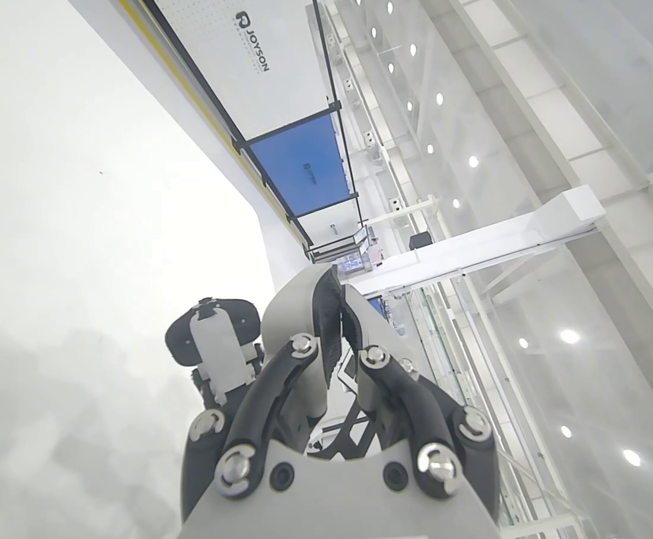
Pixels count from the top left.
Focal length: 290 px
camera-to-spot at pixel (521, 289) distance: 3.68 m.
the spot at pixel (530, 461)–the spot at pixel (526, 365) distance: 1.41 m.
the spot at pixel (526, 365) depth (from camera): 3.79 m.
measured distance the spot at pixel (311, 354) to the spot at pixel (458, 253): 3.57 m.
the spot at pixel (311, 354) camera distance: 0.09 m.
